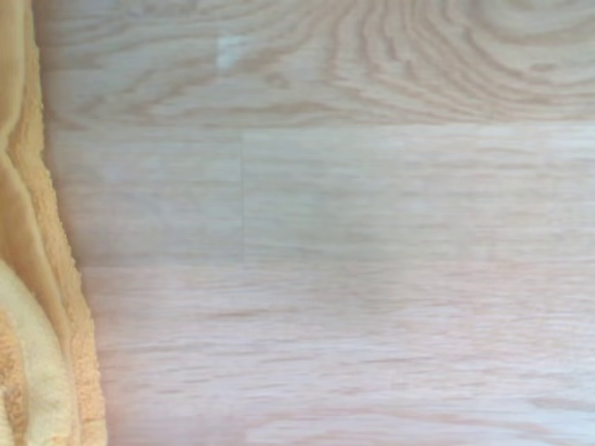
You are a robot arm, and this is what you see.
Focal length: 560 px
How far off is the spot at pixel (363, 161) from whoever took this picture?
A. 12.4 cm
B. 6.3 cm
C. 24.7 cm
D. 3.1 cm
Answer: C
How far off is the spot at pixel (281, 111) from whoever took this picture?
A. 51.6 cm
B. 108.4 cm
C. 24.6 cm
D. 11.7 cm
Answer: C
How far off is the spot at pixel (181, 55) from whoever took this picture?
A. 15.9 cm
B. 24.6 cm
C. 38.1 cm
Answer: B
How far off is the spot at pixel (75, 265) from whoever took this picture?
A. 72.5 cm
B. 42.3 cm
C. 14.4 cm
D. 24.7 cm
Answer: D
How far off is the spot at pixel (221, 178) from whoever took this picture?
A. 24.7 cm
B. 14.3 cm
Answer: A
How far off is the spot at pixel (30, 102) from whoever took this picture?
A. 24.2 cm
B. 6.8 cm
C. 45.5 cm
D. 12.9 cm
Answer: A
